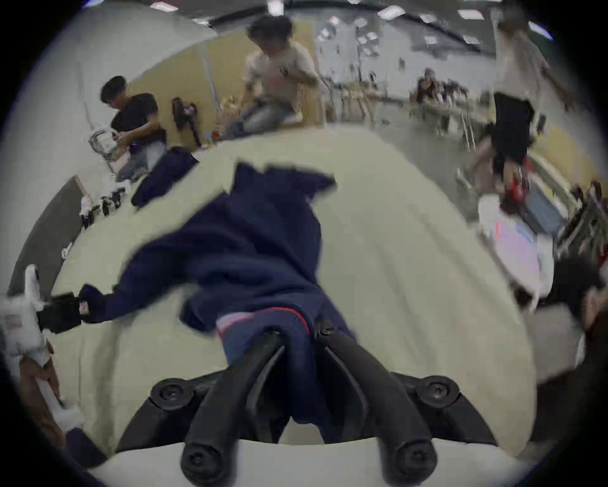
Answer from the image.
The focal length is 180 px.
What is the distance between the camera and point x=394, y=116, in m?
That's 2.61 meters.
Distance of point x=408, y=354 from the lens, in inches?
I'd estimate 5 inches.
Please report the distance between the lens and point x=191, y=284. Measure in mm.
I'd say 202 millimeters.
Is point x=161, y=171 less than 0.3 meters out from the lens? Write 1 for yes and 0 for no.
0
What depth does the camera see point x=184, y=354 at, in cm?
15 centimeters, roughly.
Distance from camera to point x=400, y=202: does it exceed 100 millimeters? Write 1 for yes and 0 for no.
1
